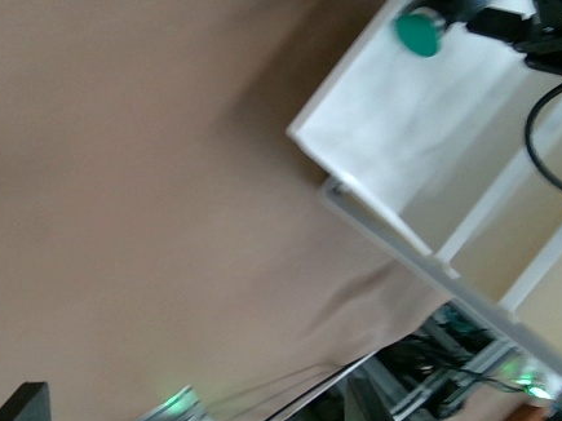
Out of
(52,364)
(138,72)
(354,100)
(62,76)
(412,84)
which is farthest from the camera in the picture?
(52,364)

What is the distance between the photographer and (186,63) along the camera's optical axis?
381 millimetres

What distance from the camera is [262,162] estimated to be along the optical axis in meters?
0.49

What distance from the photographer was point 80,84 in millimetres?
339

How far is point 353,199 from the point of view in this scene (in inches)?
21.24

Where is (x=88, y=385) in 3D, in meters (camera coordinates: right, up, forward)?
(-0.202, -0.184, 0.510)

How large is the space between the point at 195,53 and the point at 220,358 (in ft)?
1.29

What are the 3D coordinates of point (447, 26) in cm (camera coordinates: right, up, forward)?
(12.0, 13.4, 37.3)

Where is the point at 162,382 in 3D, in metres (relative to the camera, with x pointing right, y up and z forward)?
(-0.141, -0.204, 0.583)

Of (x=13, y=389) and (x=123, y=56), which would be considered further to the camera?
(x=13, y=389)

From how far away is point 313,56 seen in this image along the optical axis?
45.3 cm

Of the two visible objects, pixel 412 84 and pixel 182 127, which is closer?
pixel 182 127

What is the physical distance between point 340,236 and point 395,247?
149 millimetres

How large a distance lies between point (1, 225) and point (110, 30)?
0.17 meters

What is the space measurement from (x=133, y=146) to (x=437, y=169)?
0.29 metres

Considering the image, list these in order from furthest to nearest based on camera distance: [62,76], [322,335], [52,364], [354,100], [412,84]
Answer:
[322,335]
[52,364]
[412,84]
[354,100]
[62,76]

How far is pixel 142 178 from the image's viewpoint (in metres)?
0.41

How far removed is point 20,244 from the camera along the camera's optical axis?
376mm

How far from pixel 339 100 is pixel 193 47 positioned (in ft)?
0.39

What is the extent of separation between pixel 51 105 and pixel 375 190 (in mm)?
283

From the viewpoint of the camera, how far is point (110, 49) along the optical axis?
1.112ft

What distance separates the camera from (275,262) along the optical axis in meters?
0.59

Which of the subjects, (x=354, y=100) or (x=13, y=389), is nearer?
(x=354, y=100)
